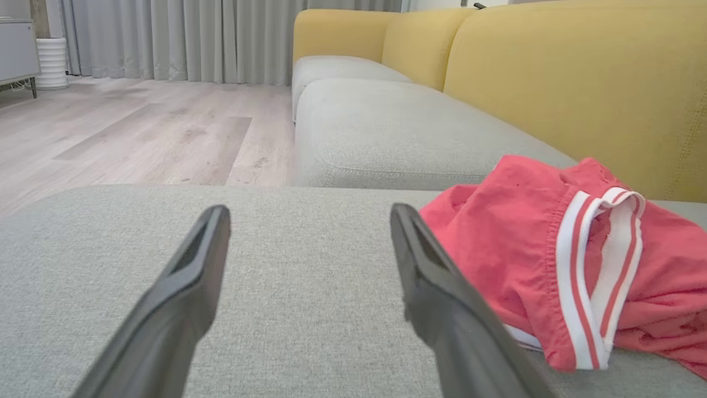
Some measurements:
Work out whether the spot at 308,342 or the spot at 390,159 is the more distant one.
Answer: My answer is the spot at 390,159.
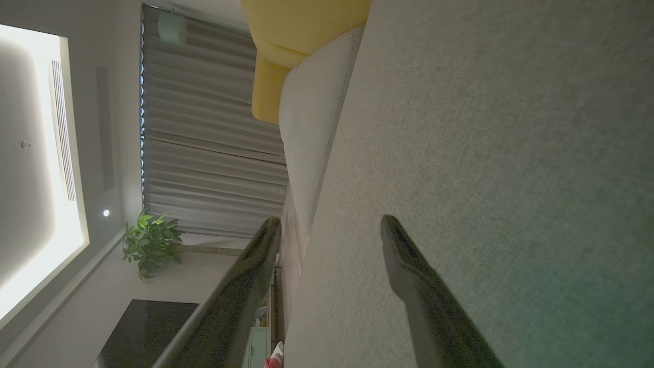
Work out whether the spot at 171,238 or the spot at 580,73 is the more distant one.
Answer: My answer is the spot at 171,238.
